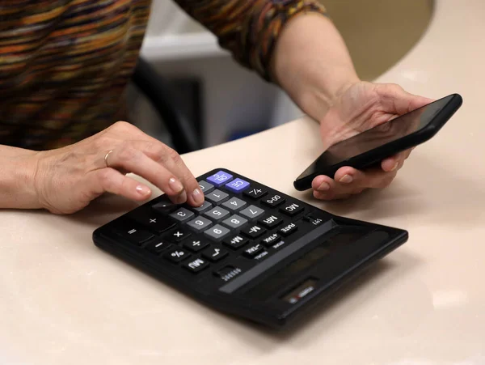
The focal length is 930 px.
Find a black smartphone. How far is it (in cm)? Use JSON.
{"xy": [382, 141], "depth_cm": 69.3}
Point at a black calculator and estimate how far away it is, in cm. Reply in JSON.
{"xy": [248, 248], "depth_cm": 62.7}
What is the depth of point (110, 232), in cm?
65.6
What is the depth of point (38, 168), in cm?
70.9
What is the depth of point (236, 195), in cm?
69.0
